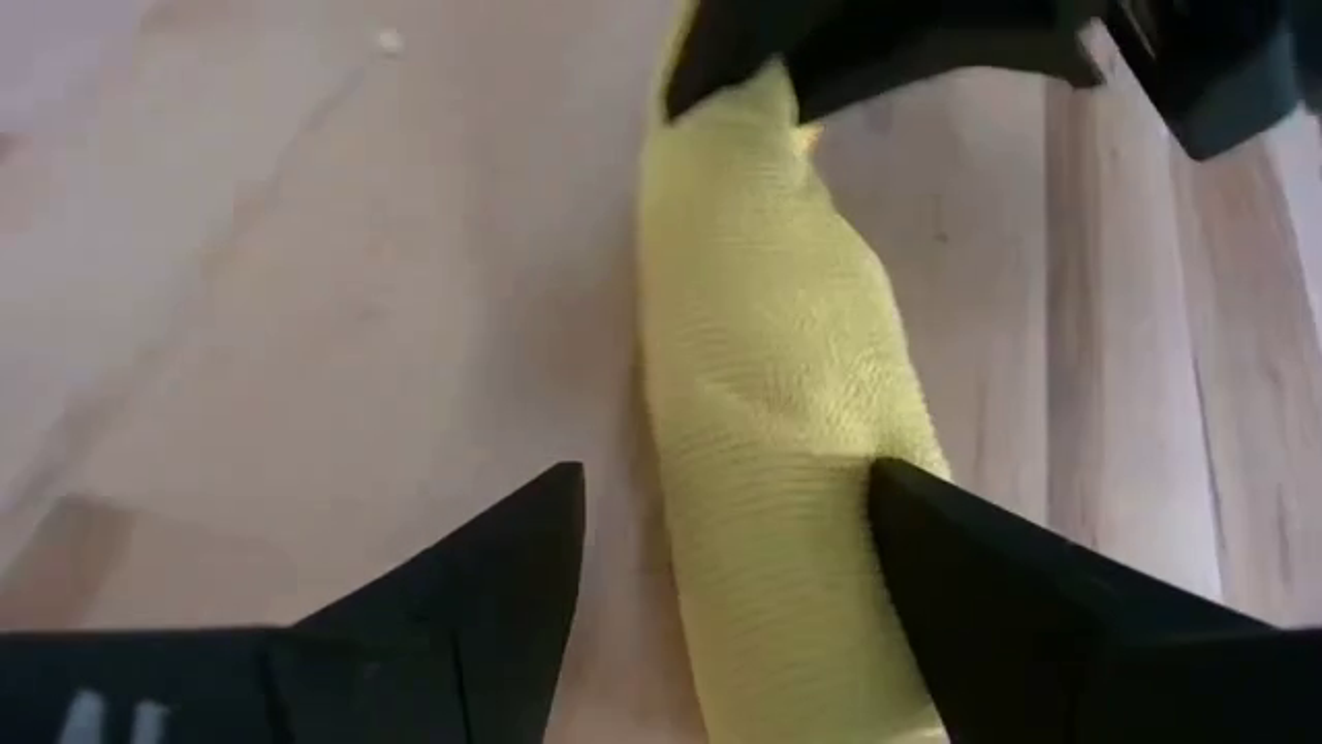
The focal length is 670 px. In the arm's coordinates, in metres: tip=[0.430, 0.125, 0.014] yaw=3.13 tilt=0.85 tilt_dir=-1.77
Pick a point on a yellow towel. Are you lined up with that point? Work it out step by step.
Yellow towel: pixel (781, 381)
Spot straight below the gripper: (732, 488)
Error right in the picture ≈ 0.005 m
Error up in the picture ≈ 0.015 m
Picture right, in the arm's axes = (cos(yaw), sin(yaw)) = (cos(3.13), sin(3.13)) = (-1.000, 0.012)
Picture up, in the arm's axes = (-sin(yaw), cos(yaw)) = (-0.012, -1.000)
Move = error right · picture right + error up · picture up = 0.005 · (-1.000, 0.012) + 0.015 · (-0.012, -1.000) = (-0.005, -0.015) m
Target = tip + move = (0.430, 0.125) + (-0.005, -0.015) = (0.425, 0.110) m
Distance to move = √((-0.005)² + (-0.015)²) = 0.016 m
Lined up (within 0.02 m)? 0.016 < 0.02, so yes
